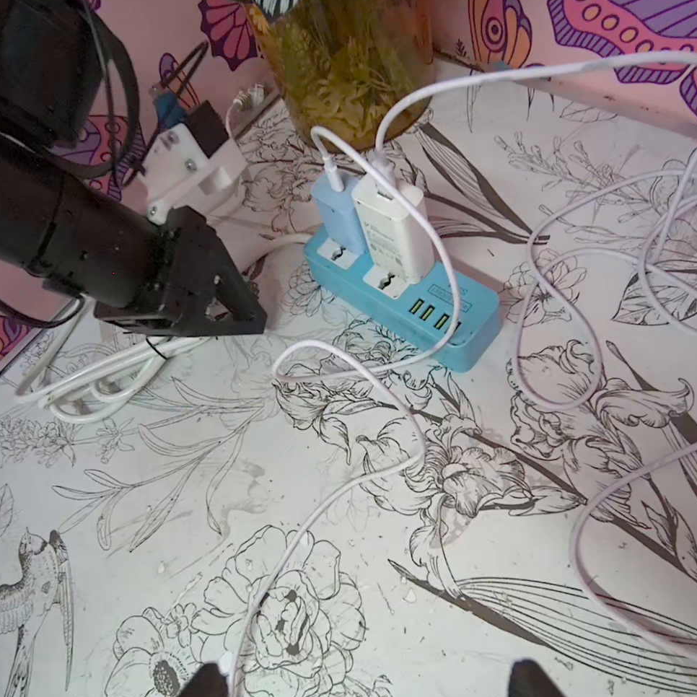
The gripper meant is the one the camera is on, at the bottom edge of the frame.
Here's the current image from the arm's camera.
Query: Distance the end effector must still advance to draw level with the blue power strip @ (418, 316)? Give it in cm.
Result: 26.0 cm
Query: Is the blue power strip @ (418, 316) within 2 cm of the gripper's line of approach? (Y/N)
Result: N
